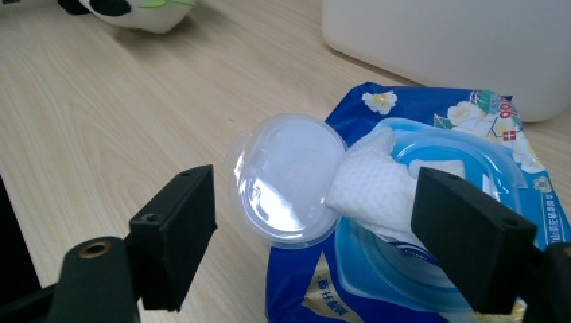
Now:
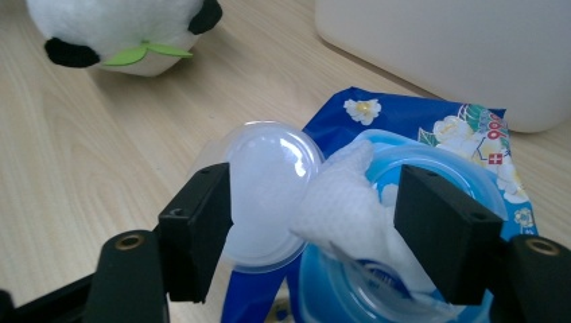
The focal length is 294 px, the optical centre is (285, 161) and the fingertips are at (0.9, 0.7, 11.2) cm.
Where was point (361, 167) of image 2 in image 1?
[386, 149]
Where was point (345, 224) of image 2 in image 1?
[379, 194]
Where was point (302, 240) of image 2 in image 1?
[336, 214]
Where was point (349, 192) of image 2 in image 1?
[380, 167]
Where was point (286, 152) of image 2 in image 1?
[312, 140]
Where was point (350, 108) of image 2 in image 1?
[368, 100]
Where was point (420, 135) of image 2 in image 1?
[436, 120]
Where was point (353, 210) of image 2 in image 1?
[385, 182]
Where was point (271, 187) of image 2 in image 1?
[301, 172]
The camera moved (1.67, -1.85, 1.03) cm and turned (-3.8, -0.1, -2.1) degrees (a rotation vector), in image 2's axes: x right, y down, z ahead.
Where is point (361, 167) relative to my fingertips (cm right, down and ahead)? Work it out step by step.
Match in image 1: (386, 149)
Lens distortion: small
Corrected for the turn = (386, 149) rotated by (3.8, 0.1, 2.1) degrees = (388, 133)
Parallax in y = 133 − 167 = -34 px
Pixels from centre = 133 − 161 = -28 px
Depth = (focal length × move down − pixels from centre × move ahead) ÷ parallax = (294 × (-1.85) − (-28) × 1.03) ÷ (-34) = (-543.9 − (-28.84)) ÷ (-34) = -515.06 ÷ (-34) = 15.1 cm
Right of the camera = (x − centre x) × depth ÷ focal length = (361 − 285) × 15.1 ÷ 294 = 3.9 cm
Down from the camera = (y − centre y) × depth ÷ focal length = (167 − 161) × 15.1 ÷ 294 = 0.3 cm
From the fingertips = (right, down, depth) − fingertips = (3.9, 0.3, 15.1) − (0.9, 0.7, 11.2) = (3.0, -0.4, 3.9) cm
Would closing now pinch that exact spot? no
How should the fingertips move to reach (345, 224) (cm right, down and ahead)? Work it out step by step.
Match in image 1: (379, 194)
Lens distortion: small
Corrected for the turn = (379, 194) rotated by (3.8, 0.1, 2.1) degrees = (378, 178)
Parallax in y = 178 − 224 = -46 px
Pixels from centre = 178 − 161 = 17 px
Depth = (focal length × move down − pixels from centre × move ahead) ÷ parallax = (294 × (-1.85) − 17 × 1.03) ÷ (-46) = (-543.9 − 17.51) ÷ (-46) = -561.41 ÷ (-46) = 12.2 cm
Right of the camera = (x − centre x) × depth ÷ focal length = (345 − 285) × 12.2 ÷ 294 = 2.5 cm
Down from the camera = (y − centre y) × depth ÷ focal length = (224 − 161) × 12.2 ÷ 294 = 2.6 cm
From the fingertips = (right, down, depth) − fingertips = (2.5, 2.6, 12.2) − (0.9, 0.7, 11.2) = (1.6, 1.9, 1.0) cm
Would closing now pinch that exact spot? no
